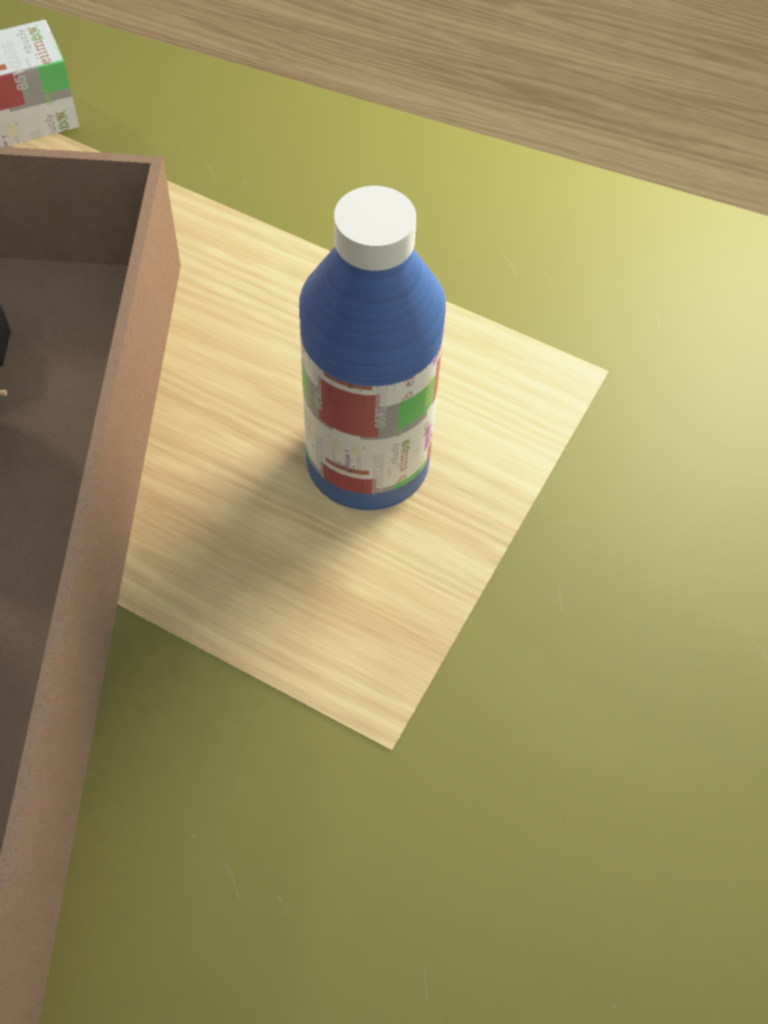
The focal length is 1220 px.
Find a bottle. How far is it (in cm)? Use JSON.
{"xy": [370, 355], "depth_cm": 47.3}
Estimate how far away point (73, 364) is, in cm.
60.4
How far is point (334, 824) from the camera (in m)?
0.492
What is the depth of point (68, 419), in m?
0.587
